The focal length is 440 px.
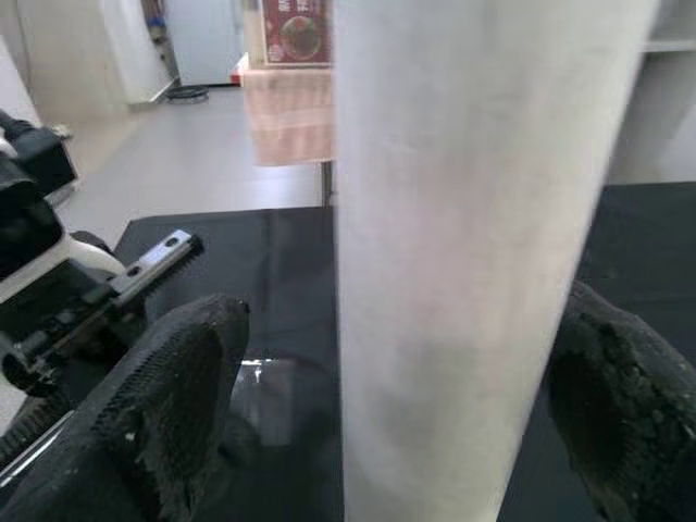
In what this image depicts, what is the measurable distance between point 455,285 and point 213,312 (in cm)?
4.8

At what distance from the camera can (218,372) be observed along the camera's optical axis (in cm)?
7.8

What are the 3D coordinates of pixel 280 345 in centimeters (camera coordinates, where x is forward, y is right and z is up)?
(32.5, -5.1, -6.4)

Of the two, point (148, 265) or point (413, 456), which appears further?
point (148, 265)

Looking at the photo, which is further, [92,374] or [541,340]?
[92,374]

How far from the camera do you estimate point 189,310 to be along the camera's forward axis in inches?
3.37

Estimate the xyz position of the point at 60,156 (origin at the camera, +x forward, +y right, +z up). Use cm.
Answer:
(17.4, -11.5, 4.1)

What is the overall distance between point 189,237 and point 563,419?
0.178 m

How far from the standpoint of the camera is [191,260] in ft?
0.695

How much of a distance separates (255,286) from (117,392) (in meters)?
0.327

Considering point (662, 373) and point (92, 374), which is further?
point (92, 374)

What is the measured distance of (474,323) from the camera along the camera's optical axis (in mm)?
61

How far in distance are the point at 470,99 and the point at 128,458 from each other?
62 mm

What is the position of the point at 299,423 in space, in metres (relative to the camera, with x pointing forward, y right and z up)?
(0.268, -0.030, -0.101)

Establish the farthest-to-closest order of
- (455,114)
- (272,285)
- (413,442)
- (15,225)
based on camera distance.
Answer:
(272,285) > (15,225) > (413,442) > (455,114)

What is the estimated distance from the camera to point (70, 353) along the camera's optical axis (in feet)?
0.554

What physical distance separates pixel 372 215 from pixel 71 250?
178mm

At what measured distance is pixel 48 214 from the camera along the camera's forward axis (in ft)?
0.555

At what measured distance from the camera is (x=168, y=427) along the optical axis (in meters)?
0.064

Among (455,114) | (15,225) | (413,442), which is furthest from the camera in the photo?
(15,225)

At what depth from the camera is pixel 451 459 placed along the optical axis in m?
0.075

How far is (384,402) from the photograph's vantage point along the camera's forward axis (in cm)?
7.2

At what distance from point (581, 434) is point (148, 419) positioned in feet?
0.225
